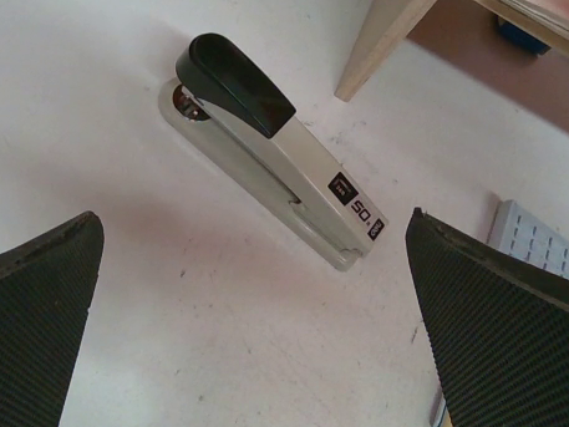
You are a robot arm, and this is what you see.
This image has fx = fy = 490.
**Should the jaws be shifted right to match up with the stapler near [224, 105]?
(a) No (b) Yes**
a

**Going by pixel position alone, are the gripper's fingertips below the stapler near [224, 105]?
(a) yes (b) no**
a

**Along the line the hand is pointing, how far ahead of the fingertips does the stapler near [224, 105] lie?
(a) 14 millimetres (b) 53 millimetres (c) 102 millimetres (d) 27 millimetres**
c

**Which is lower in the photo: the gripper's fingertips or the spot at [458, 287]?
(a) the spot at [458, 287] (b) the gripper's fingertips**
a

